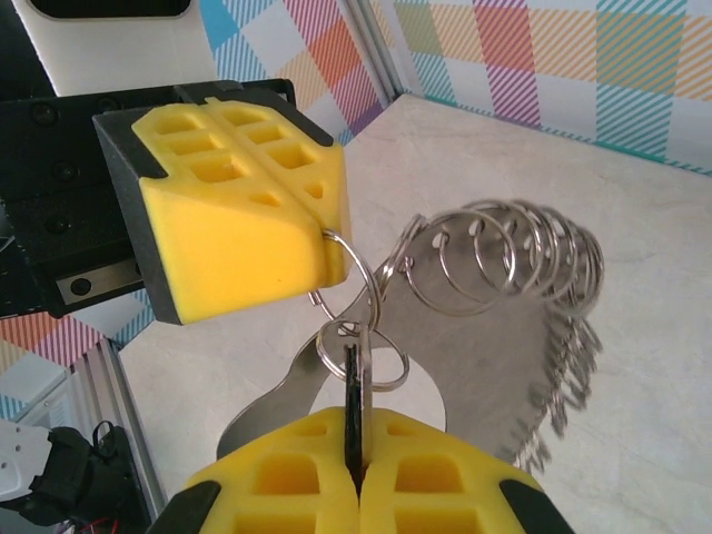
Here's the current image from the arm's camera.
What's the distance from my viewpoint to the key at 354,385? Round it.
Approx. 8 centimetres

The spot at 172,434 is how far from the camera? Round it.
Approx. 59 centimetres

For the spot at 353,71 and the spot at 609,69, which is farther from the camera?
The spot at 353,71

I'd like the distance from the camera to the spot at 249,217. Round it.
Approx. 8 centimetres

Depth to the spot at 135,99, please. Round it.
Approx. 13 centimetres

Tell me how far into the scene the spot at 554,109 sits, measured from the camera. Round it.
Approx. 61 centimetres

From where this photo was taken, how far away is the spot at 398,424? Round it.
Approx. 8 centimetres

